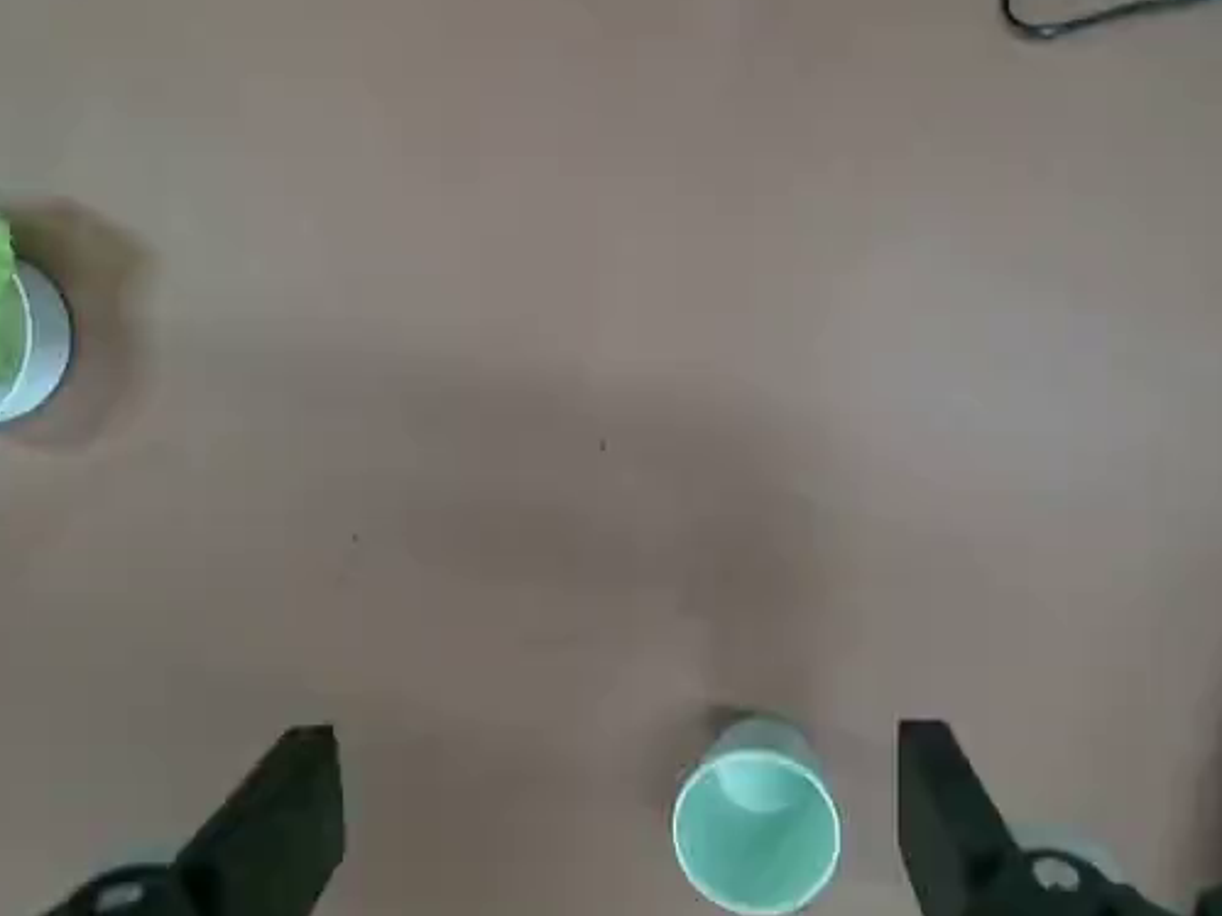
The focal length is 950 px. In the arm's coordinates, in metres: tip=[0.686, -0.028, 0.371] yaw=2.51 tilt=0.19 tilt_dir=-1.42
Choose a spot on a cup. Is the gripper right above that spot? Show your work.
Cup: pixel (755, 824)
Going straight down, the gripper lands at: (757, 507)
Offset right in the picture ≈ -0.003 m
Offset up in the picture ≈ -0.171 m
Picture right, in the arm's axes = (cos(yaw), sin(yaw)) = (cos(2.51), sin(2.51)) = (-0.807, 0.590)
Picture up, in the arm's axes = (-sin(yaw), cos(yaw)) = (-0.590, -0.807)
Move = offset right × picture right + offset up × picture up = -0.003 × (-0.807, 0.590) + (-0.171) × (-0.590, -0.807) = (0.103, 0.136) m
Goal = tip + move = (0.686, -0.028) + (0.103, 0.136) = (0.789, 0.108) m
Distance to move = √(0.103² + 0.136²) = 0.171 m
Lined up (within 0.02 m)? 0.171 ≥ 0.02, so no
